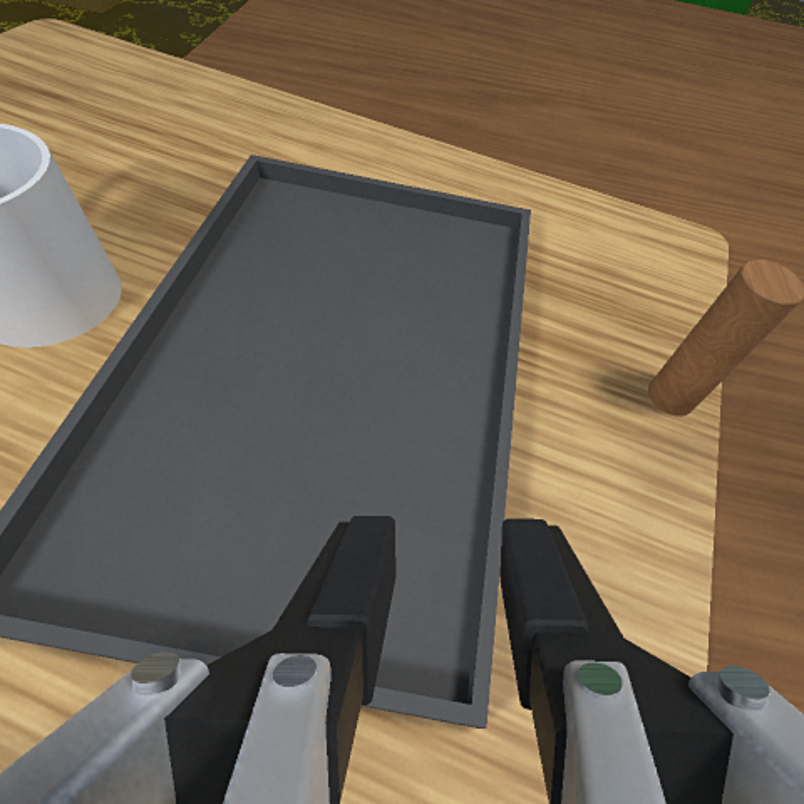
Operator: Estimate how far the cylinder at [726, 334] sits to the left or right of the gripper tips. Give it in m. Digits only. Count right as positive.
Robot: 0.125
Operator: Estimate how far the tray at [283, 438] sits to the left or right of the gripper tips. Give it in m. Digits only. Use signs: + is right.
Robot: -0.080
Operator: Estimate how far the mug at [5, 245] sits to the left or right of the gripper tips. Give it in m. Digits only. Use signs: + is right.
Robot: -0.189
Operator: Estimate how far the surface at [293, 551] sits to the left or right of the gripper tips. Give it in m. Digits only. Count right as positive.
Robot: -0.065
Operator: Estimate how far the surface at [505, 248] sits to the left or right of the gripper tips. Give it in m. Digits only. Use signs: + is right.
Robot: 0.036
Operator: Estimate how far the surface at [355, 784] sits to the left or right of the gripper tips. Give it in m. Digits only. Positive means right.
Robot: -0.032
